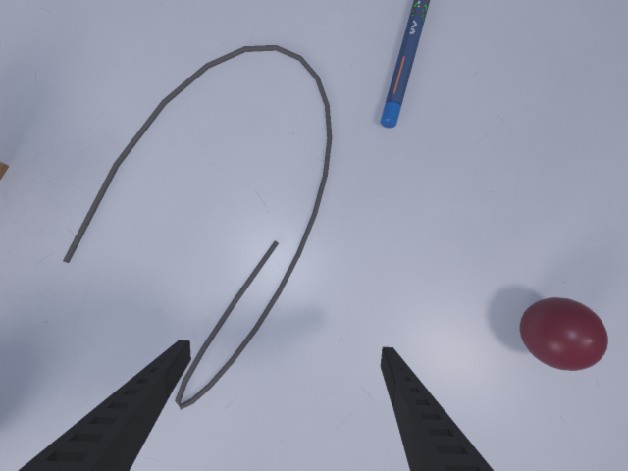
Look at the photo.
i need the depth for the ball at 563,334
(in metres) -> 0.170m
please estimate depth for the point at 554,394
(in metres) -> 0.202m
depth of the point at 402,61
(in metres) -> 0.209m
